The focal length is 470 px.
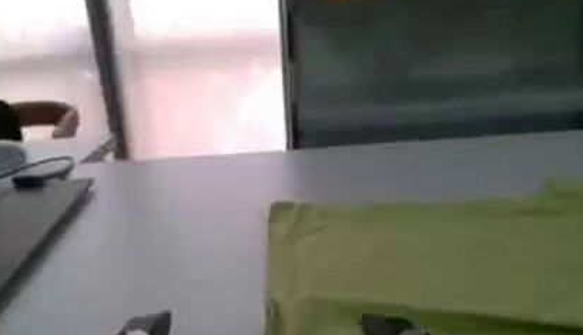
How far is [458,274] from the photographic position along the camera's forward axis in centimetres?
35.8

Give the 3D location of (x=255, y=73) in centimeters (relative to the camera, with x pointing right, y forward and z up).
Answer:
(-13.9, 179.1, 34.9)

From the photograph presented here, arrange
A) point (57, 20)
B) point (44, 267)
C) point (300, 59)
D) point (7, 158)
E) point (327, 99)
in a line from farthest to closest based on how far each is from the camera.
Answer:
1. point (57, 20)
2. point (300, 59)
3. point (327, 99)
4. point (7, 158)
5. point (44, 267)

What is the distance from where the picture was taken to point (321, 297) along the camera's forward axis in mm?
330

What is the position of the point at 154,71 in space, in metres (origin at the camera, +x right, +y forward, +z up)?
(-0.533, 1.806, 0.369)

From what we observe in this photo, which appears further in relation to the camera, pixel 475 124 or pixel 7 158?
pixel 475 124

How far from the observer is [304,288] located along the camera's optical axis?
34.6 cm

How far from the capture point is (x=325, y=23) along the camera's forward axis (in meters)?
1.538

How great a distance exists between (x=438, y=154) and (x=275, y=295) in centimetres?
39.2

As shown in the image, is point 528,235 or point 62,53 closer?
point 528,235

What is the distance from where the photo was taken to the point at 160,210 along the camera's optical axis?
51.4 centimetres

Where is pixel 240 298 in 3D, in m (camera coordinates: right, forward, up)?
(-0.038, 0.339, -0.097)

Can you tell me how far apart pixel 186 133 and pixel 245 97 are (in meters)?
0.284

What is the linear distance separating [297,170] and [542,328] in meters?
0.369

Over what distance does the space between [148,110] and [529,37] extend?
4.398 feet

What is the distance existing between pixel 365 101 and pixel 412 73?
0.326 meters

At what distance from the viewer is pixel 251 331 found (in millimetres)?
302

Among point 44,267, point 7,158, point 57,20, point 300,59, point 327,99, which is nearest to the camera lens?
point 44,267

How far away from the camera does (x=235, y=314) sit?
32.0cm

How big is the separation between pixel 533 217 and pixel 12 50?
196.5 centimetres

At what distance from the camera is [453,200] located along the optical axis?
0.499m

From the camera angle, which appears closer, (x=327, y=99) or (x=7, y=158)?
(x=7, y=158)

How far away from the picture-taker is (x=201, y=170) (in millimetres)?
646
